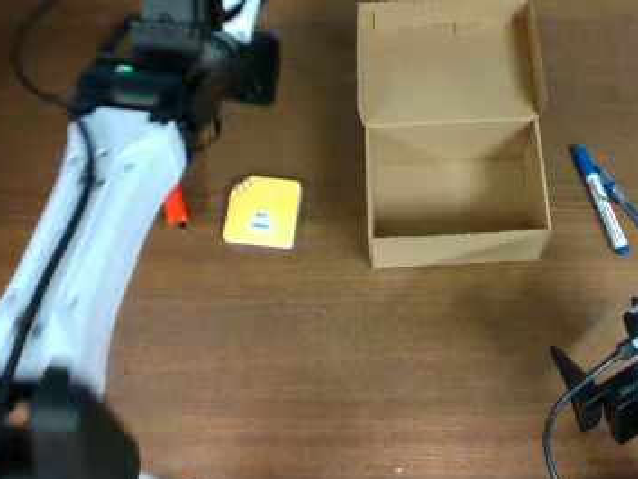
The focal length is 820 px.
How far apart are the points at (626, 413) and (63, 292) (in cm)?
47.3
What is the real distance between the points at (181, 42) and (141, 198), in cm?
13.7
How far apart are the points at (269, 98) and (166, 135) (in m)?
0.207
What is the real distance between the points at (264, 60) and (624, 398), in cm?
42.4
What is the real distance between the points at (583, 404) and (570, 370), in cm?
4.2
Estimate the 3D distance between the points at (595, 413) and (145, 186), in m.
0.439
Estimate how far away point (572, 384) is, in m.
0.722
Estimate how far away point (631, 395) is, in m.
0.699
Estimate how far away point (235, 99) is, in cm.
72.7
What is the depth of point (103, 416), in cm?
43.5
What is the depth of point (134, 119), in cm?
52.4
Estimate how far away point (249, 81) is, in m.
0.721
